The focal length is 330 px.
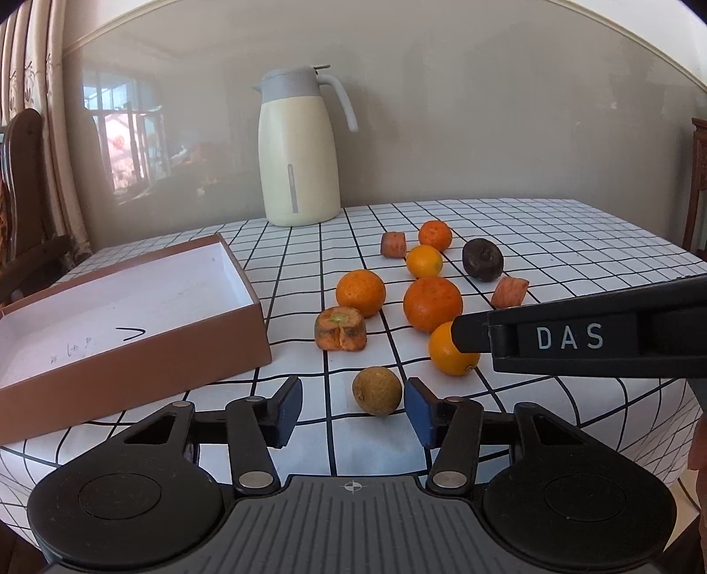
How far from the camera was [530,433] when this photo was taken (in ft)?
0.244

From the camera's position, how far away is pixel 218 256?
0.366m

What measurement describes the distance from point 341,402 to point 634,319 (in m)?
0.156

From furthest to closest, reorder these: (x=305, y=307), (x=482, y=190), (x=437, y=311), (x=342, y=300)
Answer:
1. (x=482, y=190)
2. (x=305, y=307)
3. (x=342, y=300)
4. (x=437, y=311)

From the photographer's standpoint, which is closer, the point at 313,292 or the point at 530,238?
the point at 313,292

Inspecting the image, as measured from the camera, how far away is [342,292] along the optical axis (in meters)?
0.253

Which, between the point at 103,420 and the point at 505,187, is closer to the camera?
the point at 103,420

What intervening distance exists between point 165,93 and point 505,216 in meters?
0.714

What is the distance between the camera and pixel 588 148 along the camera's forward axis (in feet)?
2.019

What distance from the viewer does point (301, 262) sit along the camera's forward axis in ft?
1.263

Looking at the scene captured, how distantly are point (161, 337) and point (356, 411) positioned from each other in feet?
0.399

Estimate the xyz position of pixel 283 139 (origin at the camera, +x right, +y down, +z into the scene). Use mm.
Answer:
(-109, -258, 461)

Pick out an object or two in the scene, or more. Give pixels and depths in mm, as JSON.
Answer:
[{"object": "box", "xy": [132, 283], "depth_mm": 324}, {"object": "brownish round fruit", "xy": [377, 390], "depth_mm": 161}, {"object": "thermos jug", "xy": [300, 145], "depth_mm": 468}, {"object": "checked tablecloth", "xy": [552, 247], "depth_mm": 379}]

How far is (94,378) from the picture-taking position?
6.15 inches

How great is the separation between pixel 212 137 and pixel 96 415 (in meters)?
0.582

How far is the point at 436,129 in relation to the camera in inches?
23.35

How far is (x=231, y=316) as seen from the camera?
190 millimetres

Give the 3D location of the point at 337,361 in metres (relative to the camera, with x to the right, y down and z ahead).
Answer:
(-0.010, 0.038, 0.217)
